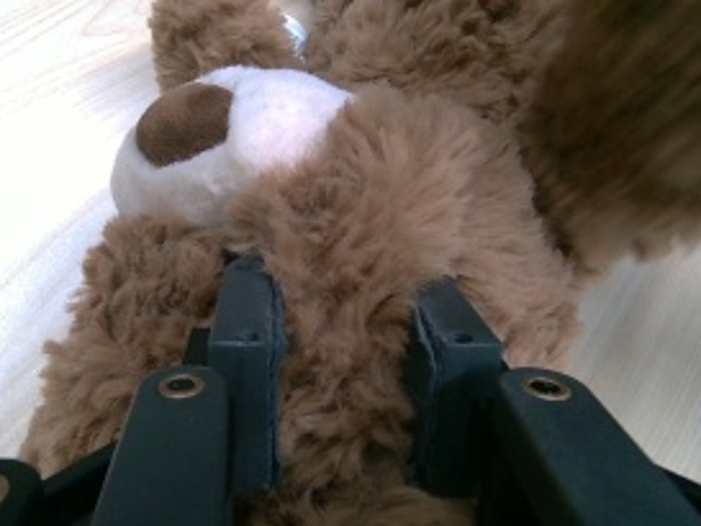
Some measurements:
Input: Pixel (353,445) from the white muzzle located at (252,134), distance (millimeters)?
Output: 63 mm
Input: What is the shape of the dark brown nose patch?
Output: Roughly oval
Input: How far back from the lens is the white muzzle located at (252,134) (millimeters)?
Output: 112 mm
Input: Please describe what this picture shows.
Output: A dark two-jawed gripper is positioned around part of a fluffy brown stuffed animal with a white muzzle, which lies on a pale wood-grained surface.
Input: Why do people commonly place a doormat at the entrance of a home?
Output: A doormat allows people to wipe dirt and moisture from their shoes before entering.
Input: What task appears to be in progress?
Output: The gripper appears to be grasping a plush toy.
